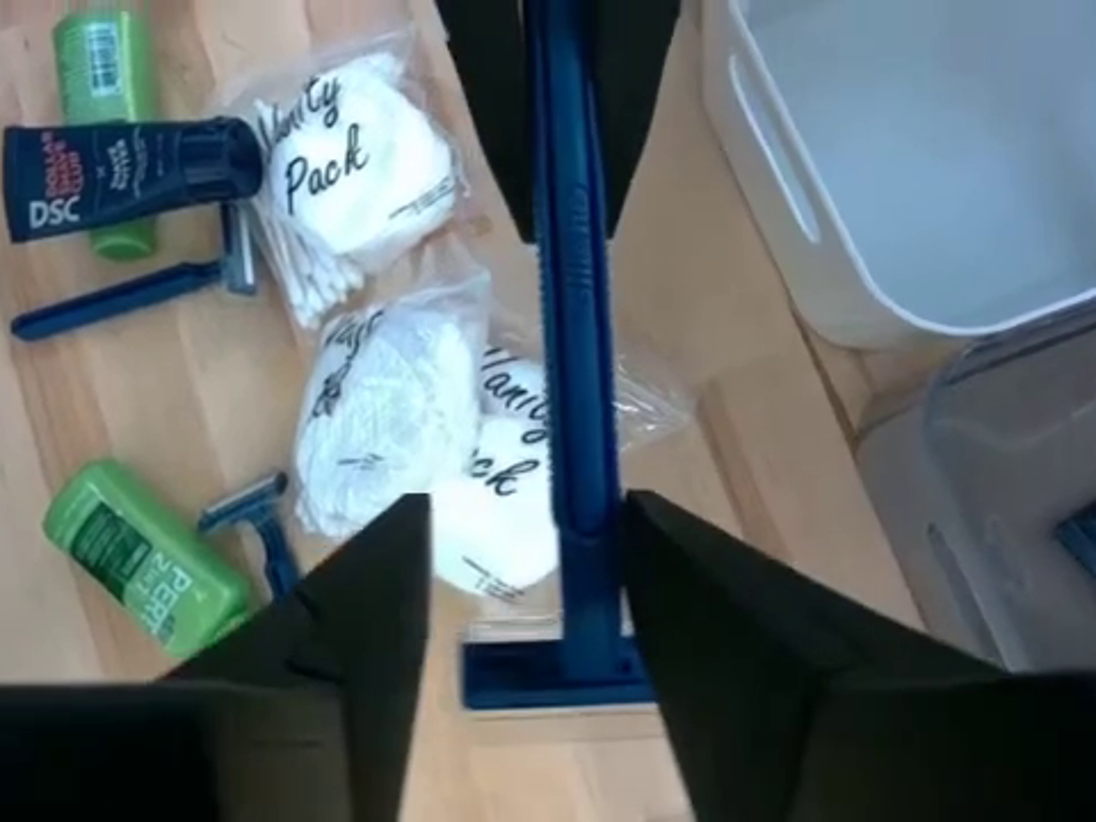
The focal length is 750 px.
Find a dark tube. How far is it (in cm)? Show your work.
Pixel: (115, 172)
Opposite edges: (131, 124), (134, 218)
Apparent size = √((134 − 131)² + (218 − 124)²) = 94 px
Real size ≈ 3.4 cm
Depth = focal length × real size / apparent size = 750 × 3.4 / 94 = 27.1 cm
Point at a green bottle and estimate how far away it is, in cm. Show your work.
Pixel: (119, 533)
Opposite edges: (114, 596), (183, 523)
Apparent size = √((183 − 114)² + (596 − 523)²) = 100 px
Real size ≈ 3.5 cm
Depth = focal length × real size / apparent size = 750 × 3.5 / 100 = 26.2 cm
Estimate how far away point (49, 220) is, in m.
0.283
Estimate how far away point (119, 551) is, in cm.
27.0
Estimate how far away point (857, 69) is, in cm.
26.0
